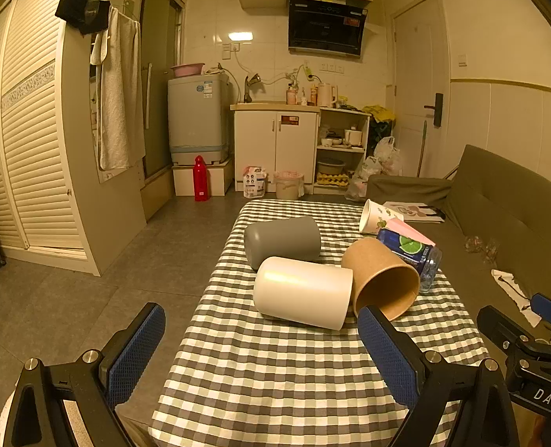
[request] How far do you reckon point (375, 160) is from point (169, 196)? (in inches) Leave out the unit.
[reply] 74.1
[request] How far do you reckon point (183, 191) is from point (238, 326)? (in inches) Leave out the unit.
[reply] 78.2
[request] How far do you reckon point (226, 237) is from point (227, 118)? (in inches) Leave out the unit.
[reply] 44.2
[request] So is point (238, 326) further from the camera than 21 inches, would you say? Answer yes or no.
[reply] no
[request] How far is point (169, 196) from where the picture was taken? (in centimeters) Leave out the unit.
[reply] 197.8
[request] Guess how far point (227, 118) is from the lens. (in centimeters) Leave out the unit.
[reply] 192.8
